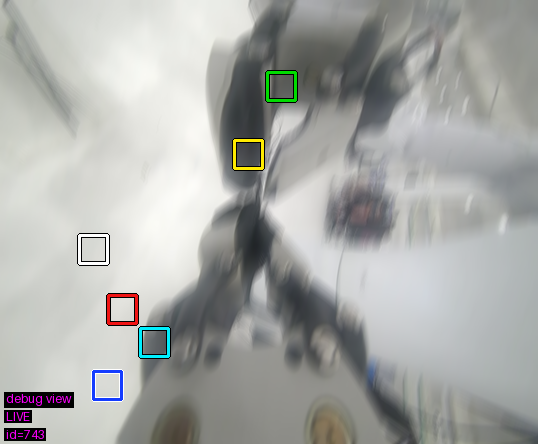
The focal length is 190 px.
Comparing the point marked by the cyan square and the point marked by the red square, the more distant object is the point marked by the red square.
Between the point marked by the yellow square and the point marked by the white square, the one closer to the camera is the point marked by the yellow square.
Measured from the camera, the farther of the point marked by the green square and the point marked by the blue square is the point marked by the blue square.
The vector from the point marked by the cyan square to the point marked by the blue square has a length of 27.7 cm.
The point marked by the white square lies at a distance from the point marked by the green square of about 25.7 cm.
